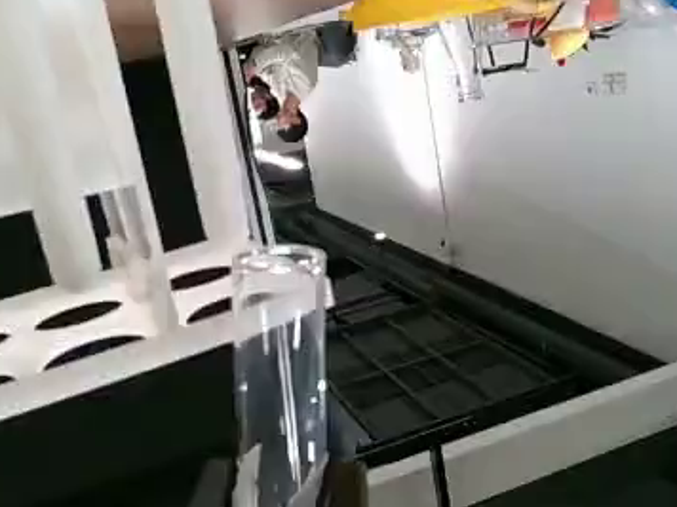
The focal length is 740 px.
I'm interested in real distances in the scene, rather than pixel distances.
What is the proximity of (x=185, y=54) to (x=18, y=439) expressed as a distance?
1.334 m

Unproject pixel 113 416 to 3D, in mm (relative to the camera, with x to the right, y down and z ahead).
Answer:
(-413, 300, 1341)

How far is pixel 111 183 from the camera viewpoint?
0.166 meters

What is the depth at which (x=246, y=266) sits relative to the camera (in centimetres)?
13.3

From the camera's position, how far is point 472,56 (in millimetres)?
1041

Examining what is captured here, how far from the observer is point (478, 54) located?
3.452 ft

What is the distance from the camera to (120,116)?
0.156 metres

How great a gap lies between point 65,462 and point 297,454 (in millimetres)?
1333

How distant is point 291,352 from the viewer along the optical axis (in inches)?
5.25

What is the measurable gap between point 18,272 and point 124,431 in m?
0.353

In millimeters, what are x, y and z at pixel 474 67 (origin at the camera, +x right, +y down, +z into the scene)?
(192, -263, 1046)

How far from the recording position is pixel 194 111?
13.1cm

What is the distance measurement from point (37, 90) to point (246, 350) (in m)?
0.058

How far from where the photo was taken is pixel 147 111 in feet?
4.131

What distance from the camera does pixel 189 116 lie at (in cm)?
13.2

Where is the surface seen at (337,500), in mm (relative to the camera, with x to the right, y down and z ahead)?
(0, 44, 130)
